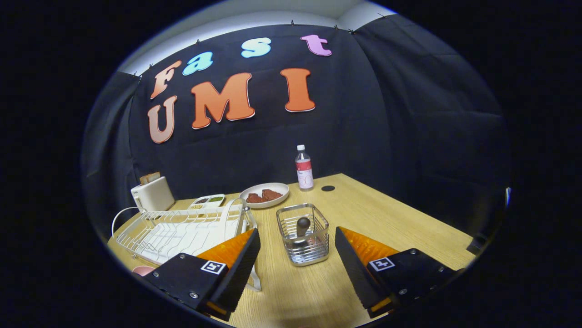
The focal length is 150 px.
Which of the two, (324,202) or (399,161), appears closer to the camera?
(324,202)

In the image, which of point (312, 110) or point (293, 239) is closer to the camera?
point (293, 239)

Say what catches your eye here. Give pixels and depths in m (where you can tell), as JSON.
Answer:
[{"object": "small compartment tray", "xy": [207, 201], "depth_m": 0.537}, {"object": "bottle", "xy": [303, 168], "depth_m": 0.538}, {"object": "toaster", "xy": [152, 194]}, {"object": "wooden counter", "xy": [363, 214], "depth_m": 0.337}, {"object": "white dish rack", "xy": [181, 230], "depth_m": 0.304}, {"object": "wire basket", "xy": [303, 239]}]

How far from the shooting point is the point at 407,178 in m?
0.678

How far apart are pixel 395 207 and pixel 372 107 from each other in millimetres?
636

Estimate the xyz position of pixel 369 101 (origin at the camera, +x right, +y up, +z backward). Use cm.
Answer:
(41.0, 43.0, -66.3)

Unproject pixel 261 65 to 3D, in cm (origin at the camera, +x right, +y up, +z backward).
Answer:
(-18.2, 64.3, -59.1)

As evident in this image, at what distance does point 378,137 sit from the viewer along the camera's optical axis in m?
0.711

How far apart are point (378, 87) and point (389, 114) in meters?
0.197

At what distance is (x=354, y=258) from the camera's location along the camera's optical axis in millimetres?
82

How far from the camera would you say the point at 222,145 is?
0.669 meters

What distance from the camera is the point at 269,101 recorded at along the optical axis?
0.652 meters

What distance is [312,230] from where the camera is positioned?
0.891 feet

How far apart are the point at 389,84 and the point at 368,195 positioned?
736 mm

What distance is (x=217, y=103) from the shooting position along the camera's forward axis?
61.2 cm

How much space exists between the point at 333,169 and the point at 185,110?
0.906m

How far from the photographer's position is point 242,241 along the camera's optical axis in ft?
0.376

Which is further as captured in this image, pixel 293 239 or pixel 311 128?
pixel 311 128
